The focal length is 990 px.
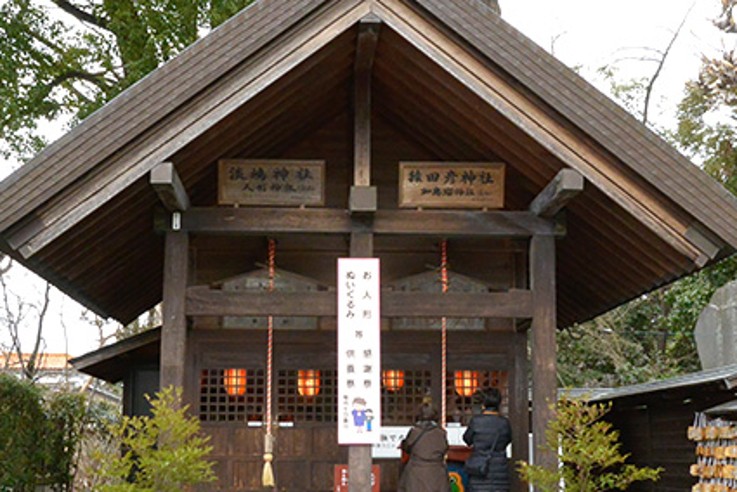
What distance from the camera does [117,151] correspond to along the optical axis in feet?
28.1

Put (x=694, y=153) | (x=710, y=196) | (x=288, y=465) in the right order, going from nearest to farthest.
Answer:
1. (x=710, y=196)
2. (x=288, y=465)
3. (x=694, y=153)

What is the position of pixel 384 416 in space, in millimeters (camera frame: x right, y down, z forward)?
(170, 1860, 10828)

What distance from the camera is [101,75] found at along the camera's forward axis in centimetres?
1661

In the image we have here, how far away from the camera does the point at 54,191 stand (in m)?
8.38

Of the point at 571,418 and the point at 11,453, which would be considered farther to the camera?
the point at 11,453

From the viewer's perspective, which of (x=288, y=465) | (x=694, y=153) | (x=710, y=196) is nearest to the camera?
(x=710, y=196)

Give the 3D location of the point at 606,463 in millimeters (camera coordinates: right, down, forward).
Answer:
(1919, 1757, 8038)

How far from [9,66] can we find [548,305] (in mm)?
9678

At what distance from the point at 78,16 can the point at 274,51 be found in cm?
851

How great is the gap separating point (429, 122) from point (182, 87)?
2.85 m

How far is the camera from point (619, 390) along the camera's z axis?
13.9 meters

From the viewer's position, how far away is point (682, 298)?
1969 centimetres

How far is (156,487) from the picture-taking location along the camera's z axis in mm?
7934

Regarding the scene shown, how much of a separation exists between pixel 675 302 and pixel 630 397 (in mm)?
7702

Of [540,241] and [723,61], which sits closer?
[723,61]

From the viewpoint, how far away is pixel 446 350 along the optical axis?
10.9m

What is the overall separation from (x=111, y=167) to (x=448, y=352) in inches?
169

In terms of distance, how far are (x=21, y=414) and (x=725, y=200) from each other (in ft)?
25.4

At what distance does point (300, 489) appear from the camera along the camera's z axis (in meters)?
10.5

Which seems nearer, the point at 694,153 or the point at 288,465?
the point at 288,465

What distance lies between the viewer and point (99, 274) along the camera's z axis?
36.2 ft

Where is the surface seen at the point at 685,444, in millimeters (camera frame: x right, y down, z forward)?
(3627, 2269, 11378)
